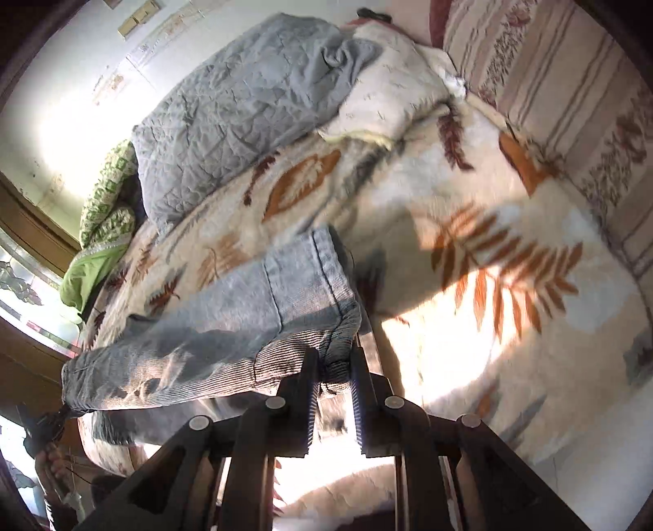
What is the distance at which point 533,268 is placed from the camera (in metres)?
0.169

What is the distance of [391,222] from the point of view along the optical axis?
0.850 feet

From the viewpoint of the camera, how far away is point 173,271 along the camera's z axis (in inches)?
16.95

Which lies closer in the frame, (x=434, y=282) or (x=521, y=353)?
(x=521, y=353)

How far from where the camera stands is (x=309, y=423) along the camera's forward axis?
0.071 meters

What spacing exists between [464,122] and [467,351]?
0.350 meters

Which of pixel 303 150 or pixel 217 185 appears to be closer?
pixel 303 150

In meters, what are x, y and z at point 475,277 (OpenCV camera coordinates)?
(0.127, -0.009, 0.194)

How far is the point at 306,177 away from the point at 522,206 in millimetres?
322

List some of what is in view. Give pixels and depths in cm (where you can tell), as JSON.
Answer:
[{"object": "pants", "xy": [244, 319]}, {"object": "blanket", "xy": [489, 326], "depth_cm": 17.3}, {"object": "striped cover", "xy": [571, 94]}]

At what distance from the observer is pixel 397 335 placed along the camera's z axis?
0.205 metres

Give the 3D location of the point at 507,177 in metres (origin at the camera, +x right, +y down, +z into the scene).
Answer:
(0.190, -0.120, 0.203)

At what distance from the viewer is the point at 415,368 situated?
0.187 metres

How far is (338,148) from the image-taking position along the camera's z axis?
0.385m

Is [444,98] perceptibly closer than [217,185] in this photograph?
Yes

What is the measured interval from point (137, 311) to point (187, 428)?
0.540 m

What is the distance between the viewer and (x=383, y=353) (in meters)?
0.203

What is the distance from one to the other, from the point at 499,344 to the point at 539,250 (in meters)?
0.098
